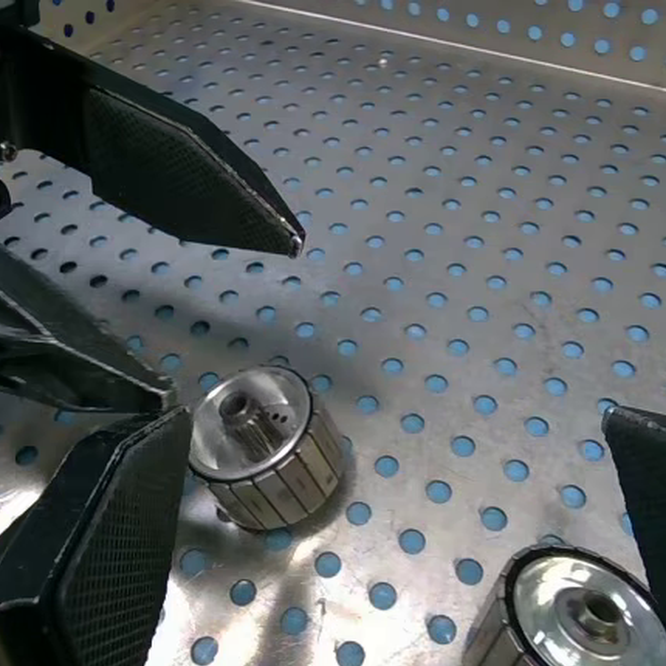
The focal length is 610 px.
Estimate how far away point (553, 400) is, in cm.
16.9
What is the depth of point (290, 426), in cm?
13.7
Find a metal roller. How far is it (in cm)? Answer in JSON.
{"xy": [267, 456], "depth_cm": 13.3}
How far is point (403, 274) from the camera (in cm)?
19.9
